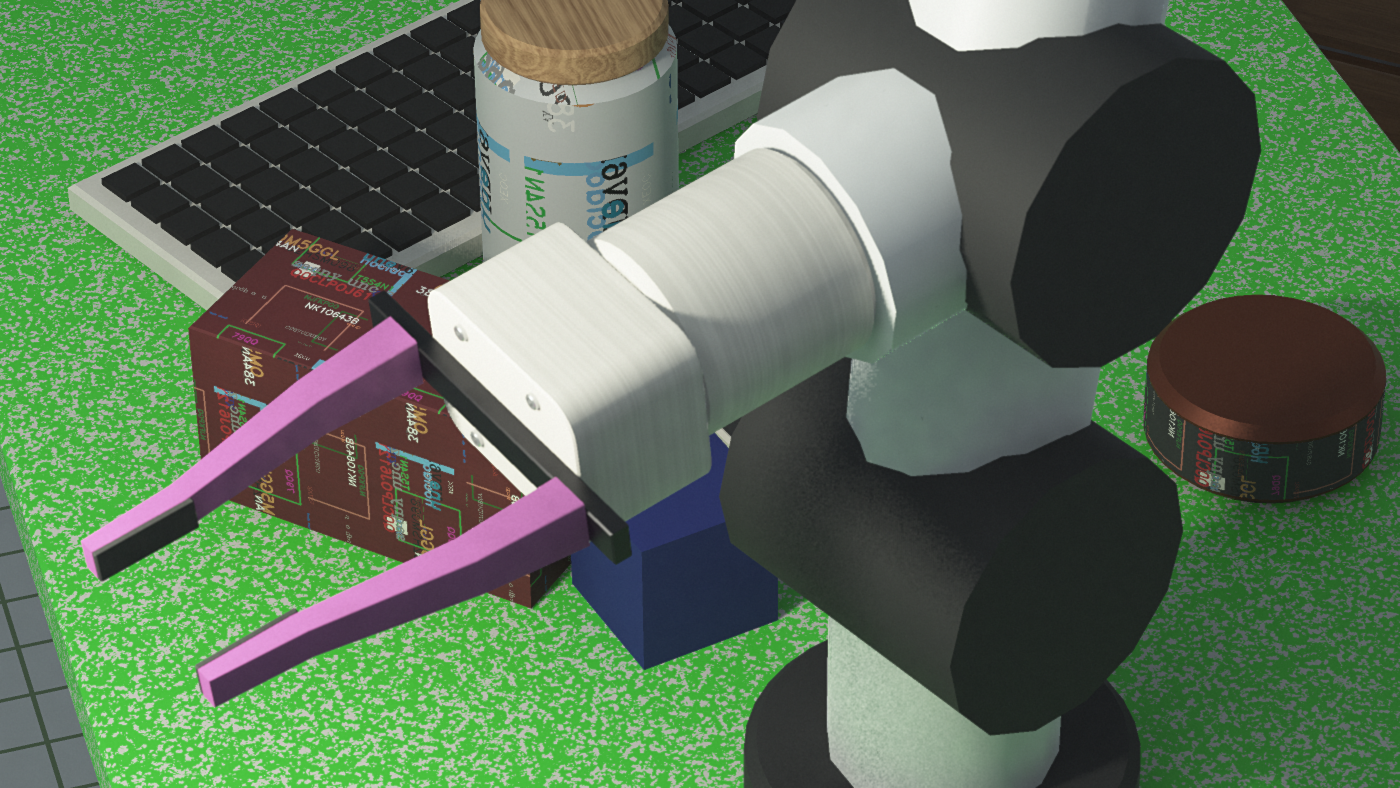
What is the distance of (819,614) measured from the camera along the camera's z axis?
1.578 m

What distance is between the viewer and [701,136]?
5.896 ft

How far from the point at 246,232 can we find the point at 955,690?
18.13 inches

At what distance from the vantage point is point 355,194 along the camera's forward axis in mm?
1748

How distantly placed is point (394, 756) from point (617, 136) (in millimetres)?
252

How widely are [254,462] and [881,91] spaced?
0.201 metres

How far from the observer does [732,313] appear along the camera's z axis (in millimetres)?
1234

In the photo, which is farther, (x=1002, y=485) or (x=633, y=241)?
(x=1002, y=485)

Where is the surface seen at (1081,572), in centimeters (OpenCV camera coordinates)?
(11.5, 5.4, 138.5)

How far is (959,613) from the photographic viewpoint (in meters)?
1.353

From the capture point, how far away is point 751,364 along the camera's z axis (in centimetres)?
124.1

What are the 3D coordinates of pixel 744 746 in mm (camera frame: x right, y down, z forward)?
(14, 114, 1479)

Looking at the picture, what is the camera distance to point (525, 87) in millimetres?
1629

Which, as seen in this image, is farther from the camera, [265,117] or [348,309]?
[265,117]

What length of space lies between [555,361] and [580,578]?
0.374 metres

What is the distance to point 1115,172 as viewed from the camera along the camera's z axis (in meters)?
1.257

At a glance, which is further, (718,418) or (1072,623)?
(1072,623)
